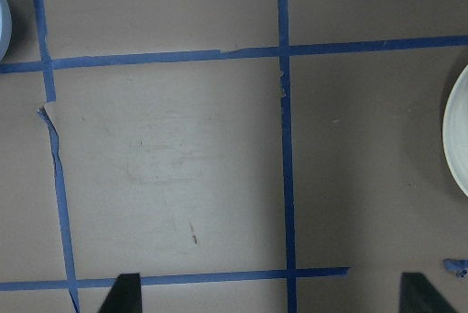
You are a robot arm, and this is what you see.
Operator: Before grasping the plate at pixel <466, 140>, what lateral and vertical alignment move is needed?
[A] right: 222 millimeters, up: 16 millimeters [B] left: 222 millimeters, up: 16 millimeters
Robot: A
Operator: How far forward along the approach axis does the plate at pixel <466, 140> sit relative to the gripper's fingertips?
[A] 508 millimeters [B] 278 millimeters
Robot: B
